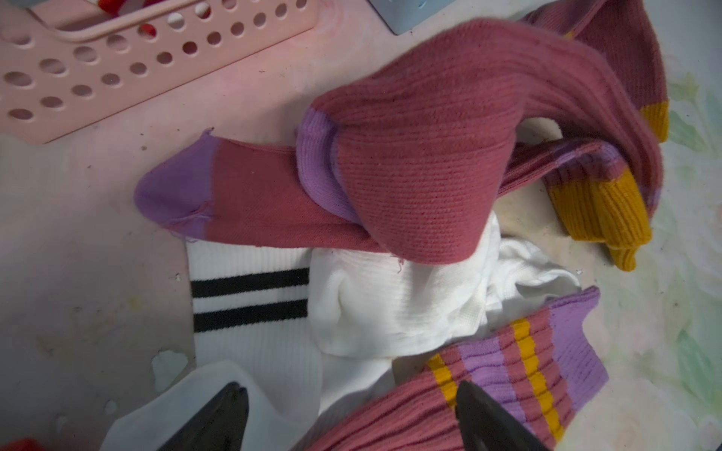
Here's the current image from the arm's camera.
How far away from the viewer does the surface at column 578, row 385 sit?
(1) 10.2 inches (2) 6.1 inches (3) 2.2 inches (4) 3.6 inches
(2)

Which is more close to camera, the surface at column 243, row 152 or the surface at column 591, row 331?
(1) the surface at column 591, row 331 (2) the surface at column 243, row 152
(2)

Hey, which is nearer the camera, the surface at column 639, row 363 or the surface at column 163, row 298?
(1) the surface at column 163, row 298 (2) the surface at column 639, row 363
(1)

